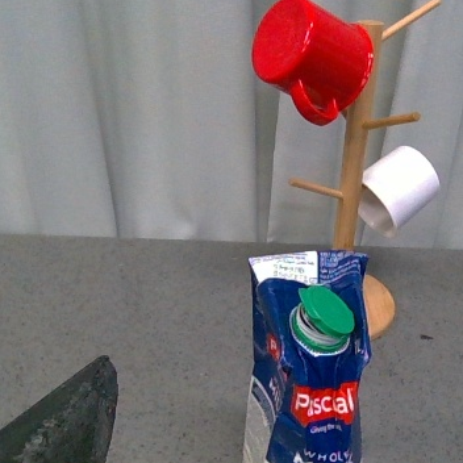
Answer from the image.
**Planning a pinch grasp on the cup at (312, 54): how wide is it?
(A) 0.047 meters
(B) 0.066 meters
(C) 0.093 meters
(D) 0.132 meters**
B

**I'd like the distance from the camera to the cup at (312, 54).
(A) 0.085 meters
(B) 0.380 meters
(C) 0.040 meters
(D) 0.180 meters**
B

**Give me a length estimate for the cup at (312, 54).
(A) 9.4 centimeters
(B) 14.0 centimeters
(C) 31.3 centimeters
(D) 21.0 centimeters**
A

